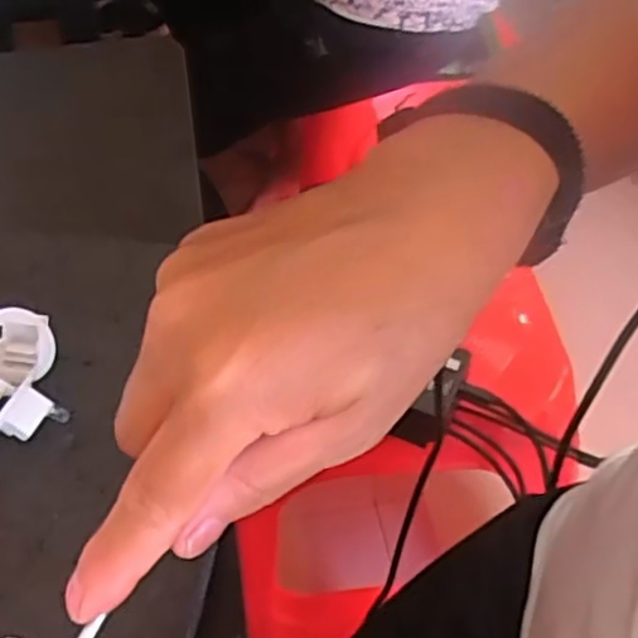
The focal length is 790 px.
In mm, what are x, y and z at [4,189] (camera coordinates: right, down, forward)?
(-176, -73, 423)

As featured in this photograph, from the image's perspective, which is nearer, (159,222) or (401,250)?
(401,250)

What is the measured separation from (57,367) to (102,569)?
142 millimetres

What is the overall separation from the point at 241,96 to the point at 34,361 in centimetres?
63.3

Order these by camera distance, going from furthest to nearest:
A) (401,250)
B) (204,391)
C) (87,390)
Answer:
1. (87,390)
2. (401,250)
3. (204,391)

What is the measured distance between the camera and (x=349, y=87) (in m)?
0.94

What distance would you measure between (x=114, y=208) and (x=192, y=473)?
0.25 meters

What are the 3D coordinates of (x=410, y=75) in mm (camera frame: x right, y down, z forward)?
(110, -300, 954)

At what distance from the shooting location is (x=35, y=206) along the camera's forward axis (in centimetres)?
40.9

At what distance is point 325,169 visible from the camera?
119.4 cm

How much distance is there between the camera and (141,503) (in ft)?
0.68

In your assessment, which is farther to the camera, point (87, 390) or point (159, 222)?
point (159, 222)

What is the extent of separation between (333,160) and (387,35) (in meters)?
0.31

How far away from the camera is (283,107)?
3.089ft

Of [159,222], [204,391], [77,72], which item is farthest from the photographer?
[77,72]

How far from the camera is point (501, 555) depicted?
1.584ft

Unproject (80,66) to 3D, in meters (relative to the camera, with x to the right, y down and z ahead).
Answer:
(-0.162, -0.171, 0.510)

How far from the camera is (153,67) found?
0.51 metres

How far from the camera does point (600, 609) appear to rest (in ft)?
1.08

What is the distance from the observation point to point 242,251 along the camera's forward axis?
21.4 centimetres

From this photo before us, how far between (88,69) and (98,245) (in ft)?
0.60

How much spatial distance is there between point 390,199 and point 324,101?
30.31 inches

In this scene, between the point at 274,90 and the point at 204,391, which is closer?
the point at 204,391
